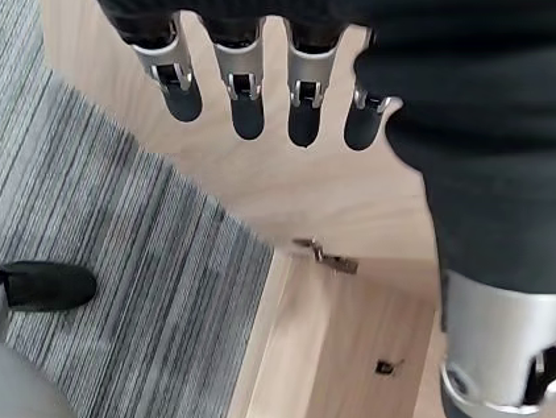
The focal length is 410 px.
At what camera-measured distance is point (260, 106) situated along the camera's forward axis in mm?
179

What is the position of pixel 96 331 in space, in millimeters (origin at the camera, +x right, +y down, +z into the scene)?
(-256, 174, 573)

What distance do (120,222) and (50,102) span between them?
0.597 ft

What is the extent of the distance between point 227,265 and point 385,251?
0.30 m

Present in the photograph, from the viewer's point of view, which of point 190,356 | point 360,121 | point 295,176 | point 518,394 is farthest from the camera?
point 190,356

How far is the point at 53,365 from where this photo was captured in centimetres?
54.5

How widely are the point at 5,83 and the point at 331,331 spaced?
575 mm

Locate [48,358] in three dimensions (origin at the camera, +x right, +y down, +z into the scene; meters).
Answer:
(-0.310, 0.201, 0.543)

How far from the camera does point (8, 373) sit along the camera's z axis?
0.23 metres

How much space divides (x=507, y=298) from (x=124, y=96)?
479 millimetres

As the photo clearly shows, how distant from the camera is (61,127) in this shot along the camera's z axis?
57.1 centimetres

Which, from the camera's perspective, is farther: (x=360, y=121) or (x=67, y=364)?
(x=67, y=364)

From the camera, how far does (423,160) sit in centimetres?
6.0

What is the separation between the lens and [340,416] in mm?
653

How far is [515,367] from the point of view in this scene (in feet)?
0.23

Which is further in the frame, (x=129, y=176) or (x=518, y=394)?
(x=129, y=176)

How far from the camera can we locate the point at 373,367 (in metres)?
0.69

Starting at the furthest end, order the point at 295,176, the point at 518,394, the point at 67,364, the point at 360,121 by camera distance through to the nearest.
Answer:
the point at 67,364 → the point at 295,176 → the point at 360,121 → the point at 518,394

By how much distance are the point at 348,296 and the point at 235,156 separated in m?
0.34

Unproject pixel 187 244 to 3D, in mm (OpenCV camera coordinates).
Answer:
(-141, 56, 640)

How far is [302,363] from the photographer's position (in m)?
0.63

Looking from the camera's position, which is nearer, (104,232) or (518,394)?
(518,394)
